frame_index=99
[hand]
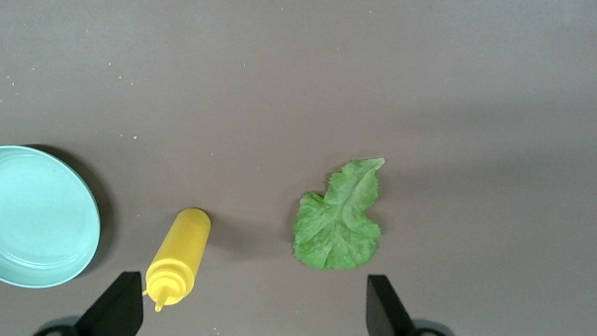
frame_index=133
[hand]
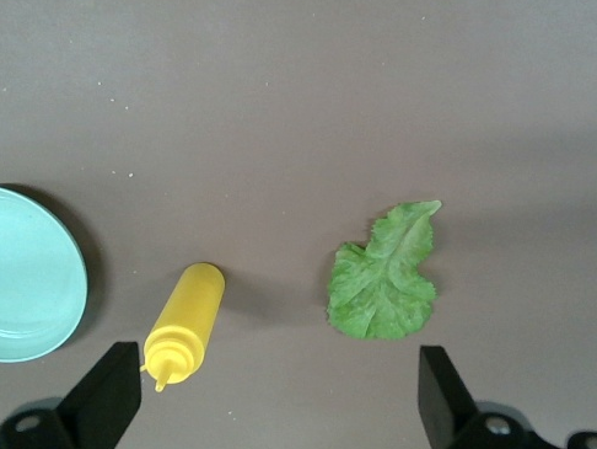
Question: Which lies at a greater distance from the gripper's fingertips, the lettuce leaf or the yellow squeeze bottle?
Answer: The lettuce leaf

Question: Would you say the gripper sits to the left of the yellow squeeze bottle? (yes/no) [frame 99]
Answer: No

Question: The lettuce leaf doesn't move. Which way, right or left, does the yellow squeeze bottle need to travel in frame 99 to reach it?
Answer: Right

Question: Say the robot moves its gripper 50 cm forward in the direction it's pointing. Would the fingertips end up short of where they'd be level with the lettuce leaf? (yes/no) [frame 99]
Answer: No

